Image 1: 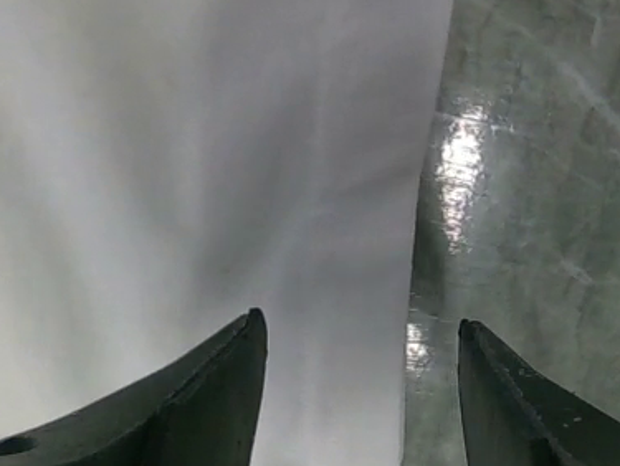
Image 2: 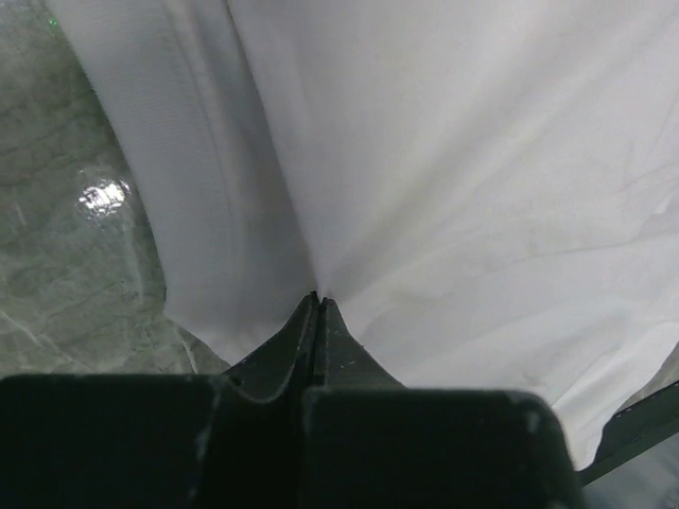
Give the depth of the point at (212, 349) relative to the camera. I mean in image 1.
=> The point at (212, 349) is at a depth of 4.7 inches.
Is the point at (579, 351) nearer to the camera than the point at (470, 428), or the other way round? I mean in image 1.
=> In the comparison between the point at (470, 428) and the point at (579, 351), the closer to the camera is the point at (470, 428).
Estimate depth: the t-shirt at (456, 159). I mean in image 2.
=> Seen from the camera, the t-shirt at (456, 159) lies at a depth of 5.9 inches.
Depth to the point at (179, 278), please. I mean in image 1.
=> The point at (179, 278) has a depth from the camera of 6.5 inches.
